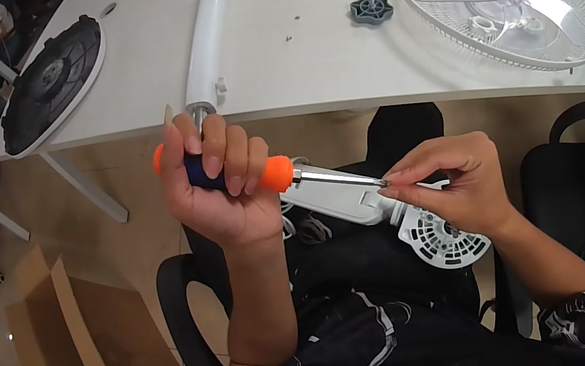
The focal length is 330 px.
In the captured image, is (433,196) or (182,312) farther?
(182,312)

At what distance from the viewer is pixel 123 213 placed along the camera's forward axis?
1326 millimetres

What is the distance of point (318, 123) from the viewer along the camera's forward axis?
1356mm

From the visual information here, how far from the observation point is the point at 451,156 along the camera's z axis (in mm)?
226

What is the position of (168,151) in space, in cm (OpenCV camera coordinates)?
(-8.2, -1.8, 20.4)

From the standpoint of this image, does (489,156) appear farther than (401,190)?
No

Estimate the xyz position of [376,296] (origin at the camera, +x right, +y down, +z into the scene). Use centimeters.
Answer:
(10.0, 14.5, 38.6)

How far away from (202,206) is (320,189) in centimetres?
32.5

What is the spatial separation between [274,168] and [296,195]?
32.8 centimetres

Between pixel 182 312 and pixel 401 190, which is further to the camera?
pixel 182 312

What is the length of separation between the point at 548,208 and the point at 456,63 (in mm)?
543

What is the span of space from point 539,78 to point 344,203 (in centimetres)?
39.9

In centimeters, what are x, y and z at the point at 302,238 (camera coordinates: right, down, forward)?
(1.7, 11.1, 64.7)

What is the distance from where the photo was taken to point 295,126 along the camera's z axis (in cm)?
134.6

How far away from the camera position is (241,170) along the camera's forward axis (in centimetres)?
22.5

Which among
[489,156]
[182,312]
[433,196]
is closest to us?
[489,156]

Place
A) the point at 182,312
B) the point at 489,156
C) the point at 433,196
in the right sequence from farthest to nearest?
the point at 182,312 > the point at 433,196 > the point at 489,156

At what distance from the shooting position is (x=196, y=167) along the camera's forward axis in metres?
0.224

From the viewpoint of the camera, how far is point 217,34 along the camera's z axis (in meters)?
0.535

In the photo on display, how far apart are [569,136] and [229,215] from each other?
96.2cm

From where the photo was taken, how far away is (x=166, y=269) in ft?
1.675

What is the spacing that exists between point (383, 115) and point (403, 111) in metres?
0.073

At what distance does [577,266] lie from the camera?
0.847ft
